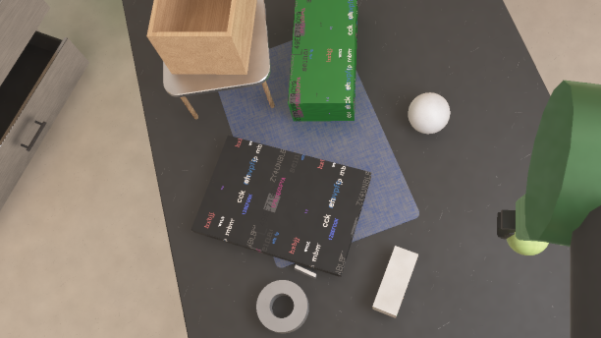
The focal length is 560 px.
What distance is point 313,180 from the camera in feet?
2.54

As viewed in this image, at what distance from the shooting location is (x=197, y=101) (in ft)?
2.84

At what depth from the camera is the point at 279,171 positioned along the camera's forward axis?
787mm

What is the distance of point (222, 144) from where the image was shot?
2.737 ft

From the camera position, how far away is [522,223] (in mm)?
482

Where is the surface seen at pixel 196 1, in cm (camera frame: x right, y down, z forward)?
(-14.7, -23.6, 79.9)

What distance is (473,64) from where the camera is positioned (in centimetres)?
82.9

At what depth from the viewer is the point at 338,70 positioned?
2.579ft

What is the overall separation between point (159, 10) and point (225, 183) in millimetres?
244

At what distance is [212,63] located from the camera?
0.73m

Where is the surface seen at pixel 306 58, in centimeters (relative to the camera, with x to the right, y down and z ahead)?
(0.9, -15.6, 79.9)

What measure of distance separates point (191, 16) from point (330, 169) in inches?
11.38

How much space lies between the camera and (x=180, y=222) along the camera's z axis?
79.8 centimetres

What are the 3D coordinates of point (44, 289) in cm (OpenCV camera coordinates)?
(-73.7, 34.6, 159.4)
